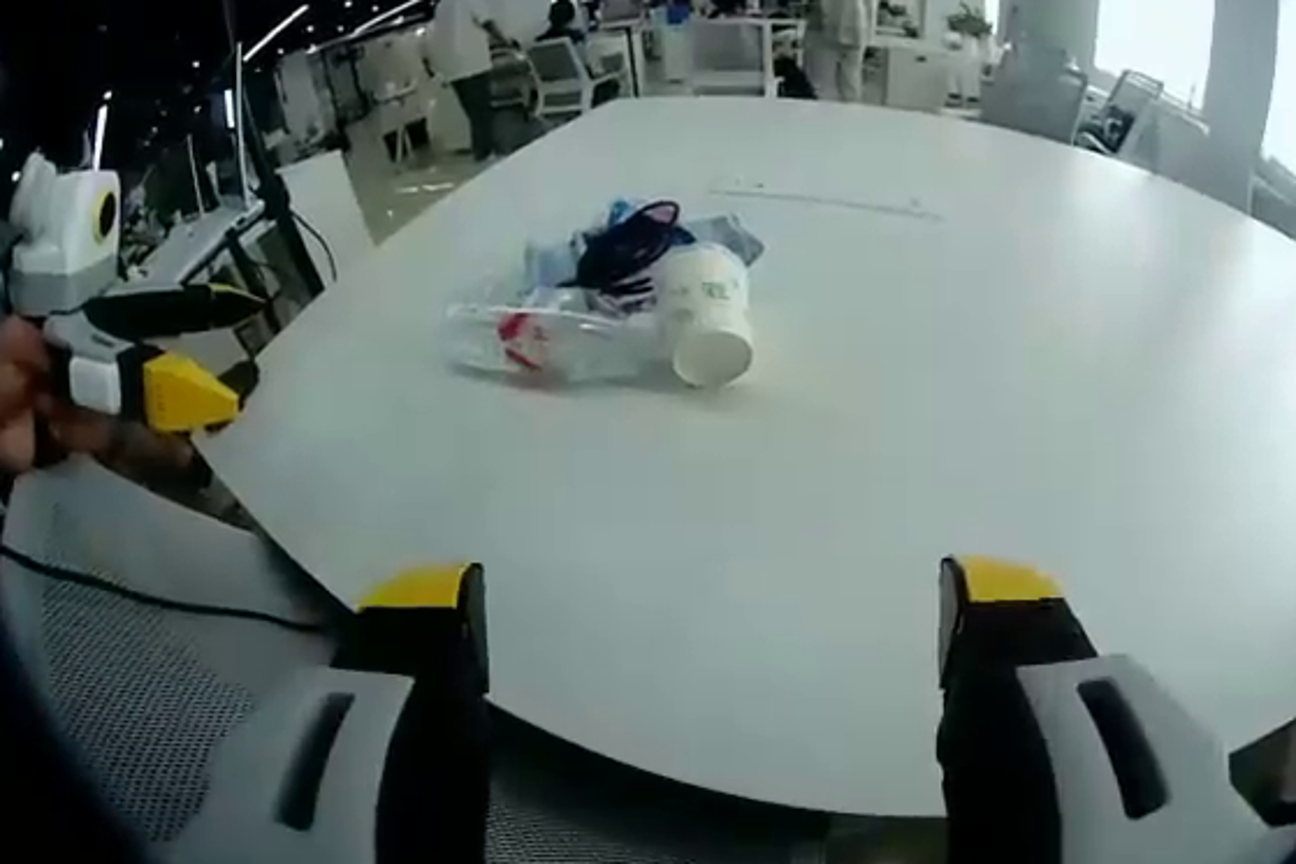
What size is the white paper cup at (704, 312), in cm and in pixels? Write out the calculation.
Actual size ≈ 9.8 cm
Edges: (697, 246), (713, 384)
Apparent size = sqrt((713 - 697)^2 + (384 - 246)^2) = 139 px
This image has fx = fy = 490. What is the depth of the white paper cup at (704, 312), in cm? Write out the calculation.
Depth = focal length * actual size / apparent size = 490 * 9.8 / 139 = 34.5 cm
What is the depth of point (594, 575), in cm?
23.0
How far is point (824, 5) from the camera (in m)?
1.962
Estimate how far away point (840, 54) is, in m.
2.152
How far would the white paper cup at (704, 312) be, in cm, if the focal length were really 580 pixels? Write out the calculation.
Depth = focal length * actual size / apparent size = 580 * 9.8 / 139 = 40.9 cm
